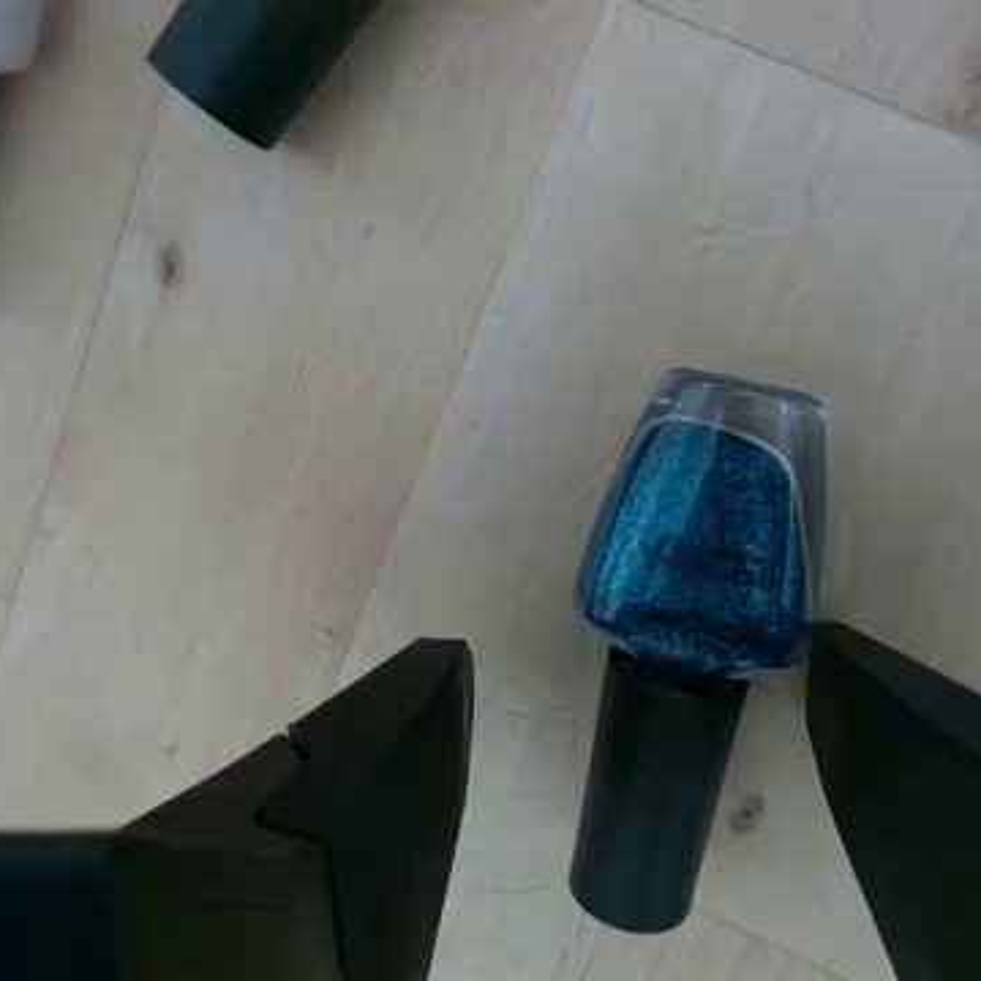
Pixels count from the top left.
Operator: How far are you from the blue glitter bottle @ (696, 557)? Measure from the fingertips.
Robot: ~2.6 centimeters
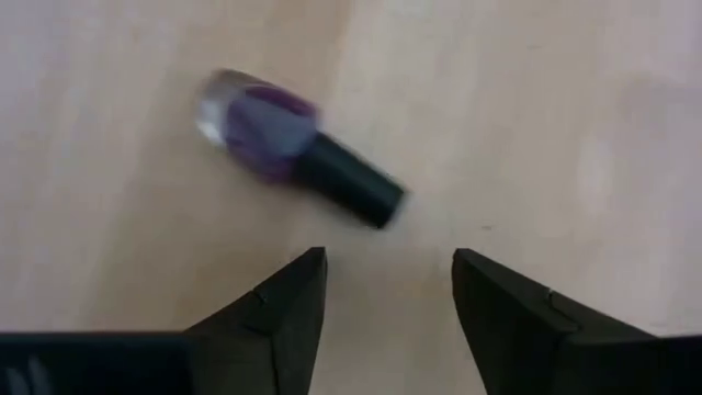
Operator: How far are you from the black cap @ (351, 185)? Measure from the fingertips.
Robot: ~2.7 centimeters
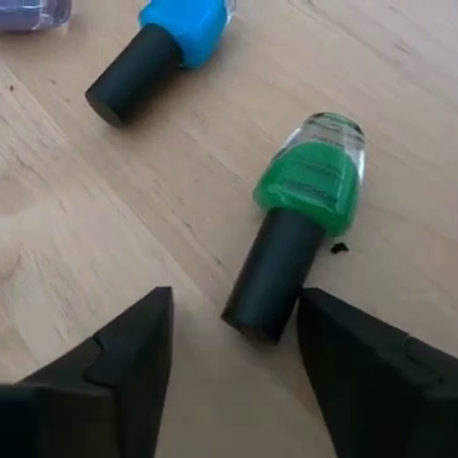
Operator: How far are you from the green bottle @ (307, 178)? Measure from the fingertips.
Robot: ~3.7 centimeters
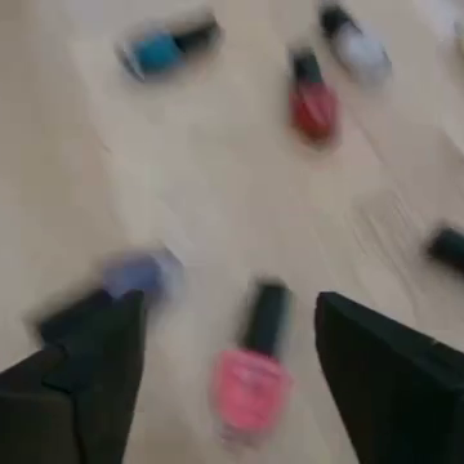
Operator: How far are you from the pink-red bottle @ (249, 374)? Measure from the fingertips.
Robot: ~5.4 centimeters
